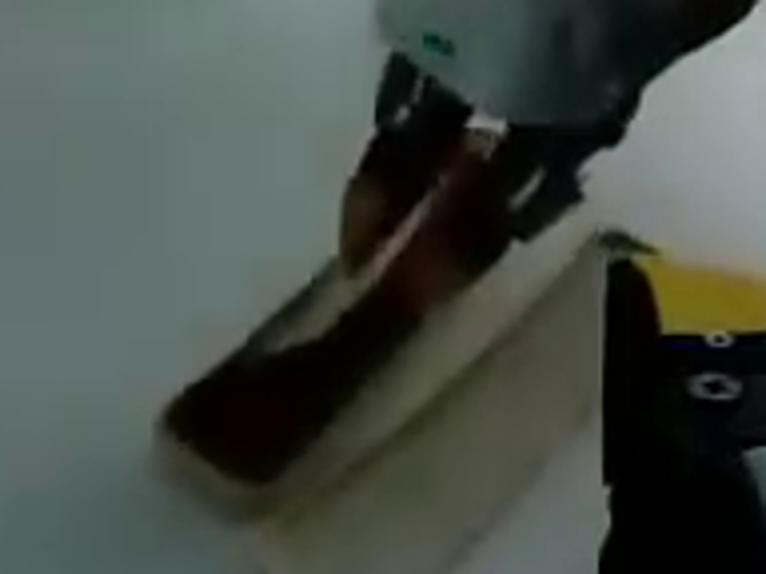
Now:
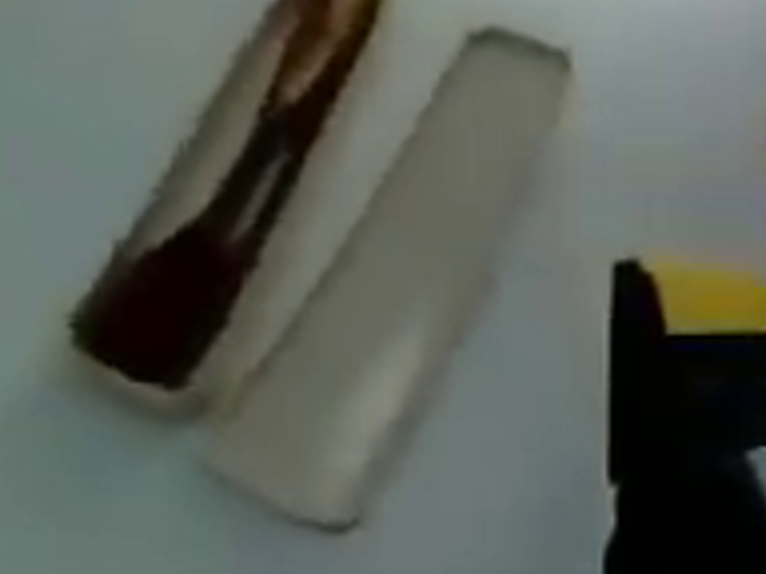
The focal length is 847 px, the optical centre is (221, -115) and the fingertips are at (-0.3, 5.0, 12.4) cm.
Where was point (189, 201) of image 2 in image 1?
[309, 328]
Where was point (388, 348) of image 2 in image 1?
[454, 493]
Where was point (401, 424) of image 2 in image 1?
[446, 561]
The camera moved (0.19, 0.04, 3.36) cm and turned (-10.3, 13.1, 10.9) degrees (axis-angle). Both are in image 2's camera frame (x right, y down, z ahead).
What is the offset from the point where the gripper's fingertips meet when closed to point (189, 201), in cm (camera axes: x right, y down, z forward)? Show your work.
In image 1: (309, 328)
Lens distortion: too large to triangulate
Depth ≈ 30.1 cm
Right of the camera ≈ -1.2 cm
Down from the camera ≈ 11.8 cm
Offset = (right, down, depth) - fingertips = (-1.2, 11.8, 30.1) - (-0.3, 5.0, 12.4) = (-0.9, 6.8, 17.7) cm
Would the fingertips close on that exact spot? no
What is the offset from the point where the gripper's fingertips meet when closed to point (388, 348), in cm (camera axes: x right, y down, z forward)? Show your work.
In image 1: (454, 493)
Lens distortion: too large to triangulate
Depth ≈ 24.9 cm
Right of the camera ≈ 5.6 cm
Down from the camera ≈ 15.5 cm
Offset = (right, down, depth) - fingertips = (5.6, 15.5, 24.9) - (-0.3, 5.0, 12.4) = (5.9, 10.5, 12.5) cm
Would the fingertips close on that exact spot? no
